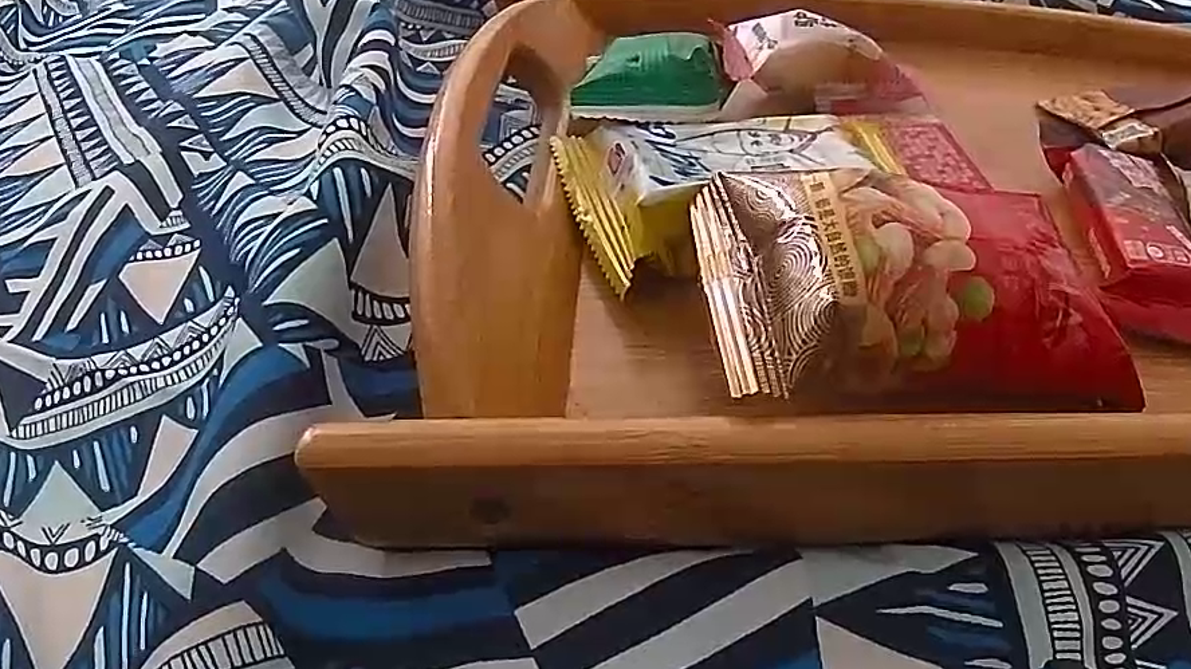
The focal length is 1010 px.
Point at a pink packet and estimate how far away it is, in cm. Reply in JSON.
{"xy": [808, 63], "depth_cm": 27.8}
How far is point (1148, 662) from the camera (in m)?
0.156
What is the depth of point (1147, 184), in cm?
23.9
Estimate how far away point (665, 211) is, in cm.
20.7
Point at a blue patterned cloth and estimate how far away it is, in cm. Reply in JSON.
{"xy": [16, 335], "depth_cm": 21.0}
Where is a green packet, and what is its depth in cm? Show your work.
Location: (648, 74)
Opposite edges: (585, 75), (723, 75)
Apparent size = 723 − 585 = 138 px
Actual size ≈ 3.7 cm
Distance from the camera = focal length × actual size ÷ apparent size = 1010 × 3.7 ÷ 138 = 27.1 cm
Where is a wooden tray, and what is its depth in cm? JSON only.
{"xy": [982, 484], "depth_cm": 16.2}
